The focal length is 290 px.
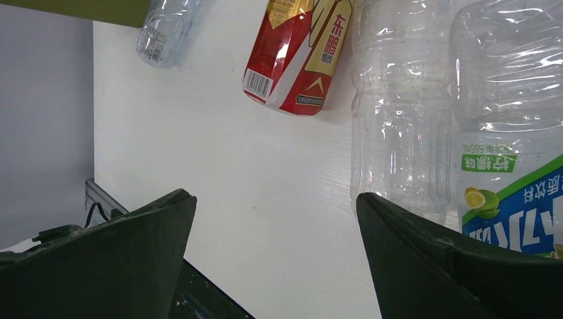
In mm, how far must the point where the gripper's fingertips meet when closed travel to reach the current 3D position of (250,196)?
206

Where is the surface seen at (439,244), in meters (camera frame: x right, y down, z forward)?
(0.044, 0.024, 0.078)

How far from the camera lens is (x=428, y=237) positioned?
0.084m

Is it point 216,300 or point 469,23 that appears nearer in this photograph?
point 469,23

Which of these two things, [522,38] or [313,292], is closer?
[522,38]

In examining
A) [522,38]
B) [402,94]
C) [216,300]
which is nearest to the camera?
[522,38]

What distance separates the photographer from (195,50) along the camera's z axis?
1.315 feet

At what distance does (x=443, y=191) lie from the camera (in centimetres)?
17.9

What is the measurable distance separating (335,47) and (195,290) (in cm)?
41.3

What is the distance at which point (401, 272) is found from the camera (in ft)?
0.319

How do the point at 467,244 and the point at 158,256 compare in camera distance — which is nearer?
the point at 467,244

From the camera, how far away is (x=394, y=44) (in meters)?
0.178

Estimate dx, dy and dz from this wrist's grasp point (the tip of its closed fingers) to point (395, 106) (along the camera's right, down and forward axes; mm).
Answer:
(75, -51, 30)

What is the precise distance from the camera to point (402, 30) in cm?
18.0

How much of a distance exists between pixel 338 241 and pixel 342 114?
121mm

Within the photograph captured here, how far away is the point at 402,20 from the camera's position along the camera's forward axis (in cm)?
18.4

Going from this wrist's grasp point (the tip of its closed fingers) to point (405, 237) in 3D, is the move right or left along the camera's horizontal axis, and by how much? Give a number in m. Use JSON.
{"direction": "right", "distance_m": 0.044}

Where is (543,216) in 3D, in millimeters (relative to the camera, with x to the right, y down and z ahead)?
(120, 26, 129)

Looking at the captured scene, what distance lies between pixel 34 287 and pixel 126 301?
0.116 ft

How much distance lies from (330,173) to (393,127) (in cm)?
10.1

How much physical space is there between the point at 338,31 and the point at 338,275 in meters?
0.221

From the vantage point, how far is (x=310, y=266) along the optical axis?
11.82 inches

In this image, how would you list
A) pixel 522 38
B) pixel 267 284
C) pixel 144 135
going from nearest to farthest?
1. pixel 522 38
2. pixel 267 284
3. pixel 144 135

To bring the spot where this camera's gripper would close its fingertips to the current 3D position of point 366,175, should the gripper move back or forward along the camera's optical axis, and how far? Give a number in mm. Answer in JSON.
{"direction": "forward", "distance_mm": 47}

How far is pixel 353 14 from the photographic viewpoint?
0.231m

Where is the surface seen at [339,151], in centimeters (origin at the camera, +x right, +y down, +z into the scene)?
(5.6, -0.7, 26.7)
